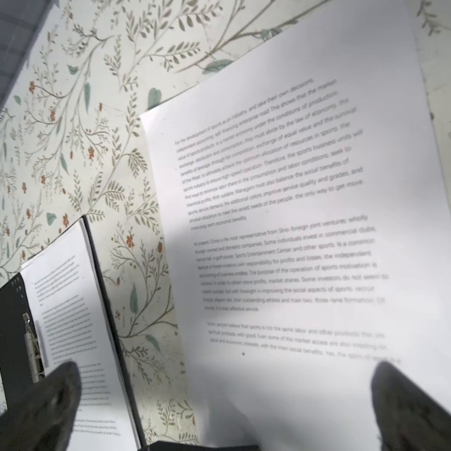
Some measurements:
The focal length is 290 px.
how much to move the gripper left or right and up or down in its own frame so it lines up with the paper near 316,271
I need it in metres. Right by 0.059 metres, down by 0.029 metres.
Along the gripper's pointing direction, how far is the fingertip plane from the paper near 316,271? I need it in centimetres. 8.9 centimetres.
